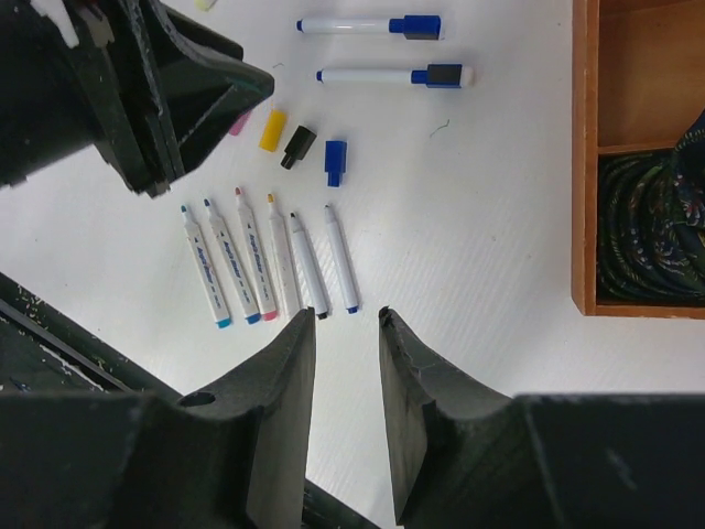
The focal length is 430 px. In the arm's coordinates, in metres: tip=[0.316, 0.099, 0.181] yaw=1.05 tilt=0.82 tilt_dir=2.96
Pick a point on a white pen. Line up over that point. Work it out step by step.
White pen: pixel (194, 237)
Spot straight below the gripper: (429, 261)
Offset right in the image ≈ -0.200 m
Offset up in the image ≈ 0.015 m
Image right, in the arm's axes = (cos(yaw), sin(yaw)) = (cos(1.05), sin(1.05)) = (0.498, 0.867)
Image up, in the arm's axes = (-sin(yaw), cos(yaw)) = (-0.867, 0.498)
Move = offset right × image right + offset up × image up = -0.200 × (0.498, 0.867) + 0.015 × (-0.867, 0.498) = (-0.113, -0.166) m
New position = tip + move = (0.316, 0.099) + (-0.113, -0.166) = (0.203, -0.067) m
Length of the move = √((-0.113)² + (-0.166)²) = 0.201 m
Already lined up (within 0.02 m)? 0.201 ≥ 0.02, so no
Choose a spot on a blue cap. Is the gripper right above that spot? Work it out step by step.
Blue cap: pixel (336, 149)
Spot straight below the gripper: (429, 261)
Offset right in the image ≈ -0.067 m
Offset up in the image ≈ 0.081 m
Image right, in the arm's axes = (cos(yaw), sin(yaw)) = (cos(1.05), sin(1.05)) = (0.498, 0.867)
Image up, in the arm's axes = (-sin(yaw), cos(yaw)) = (-0.867, 0.498)
Move = offset right × image right + offset up × image up = -0.067 × (0.498, 0.867) + 0.081 × (-0.867, 0.498) = (-0.104, -0.018) m
New position = tip + move = (0.316, 0.099) + (-0.104, -0.018) = (0.212, 0.081) m
Length of the move = √((-0.104)² + (-0.018)²) = 0.106 m
Lined up (within 0.02 m)? 0.106 ≥ 0.02, so no
